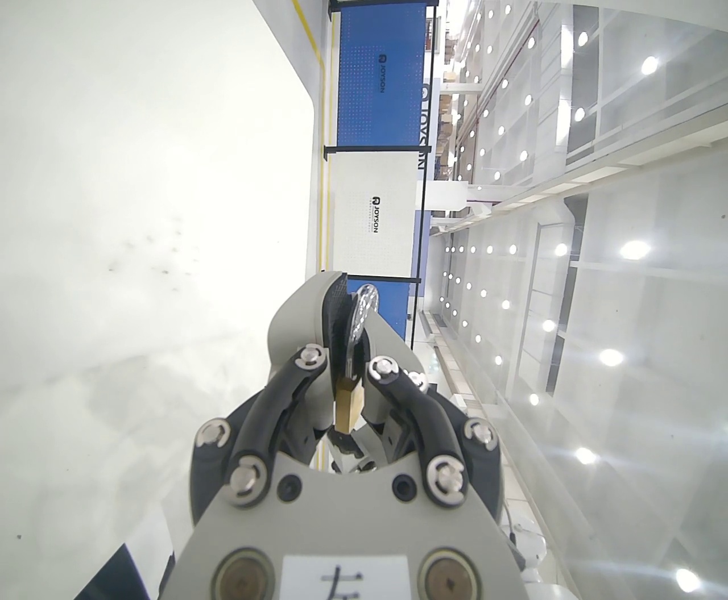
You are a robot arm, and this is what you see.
Operator: Which one is deeper in the image, the surface at <410, 62> or the surface at <562, 413>?
Robot: the surface at <562, 413>
Operator: Which one is deeper in the image, the surface at <647, 379> or the surface at <330, 63>?
Robot: the surface at <647, 379>
Operator: Which one is deeper in the image, the surface at <413, 205> or the surface at <144, 188>?
Robot: the surface at <413, 205>
Operator: Taking depth into account, what's the distance between the surface at <410, 62> and the surface at <144, 188>? Answer in centimeters. A rough figure will do. Don't use digits.
Robot: three hundred fifty-two centimetres
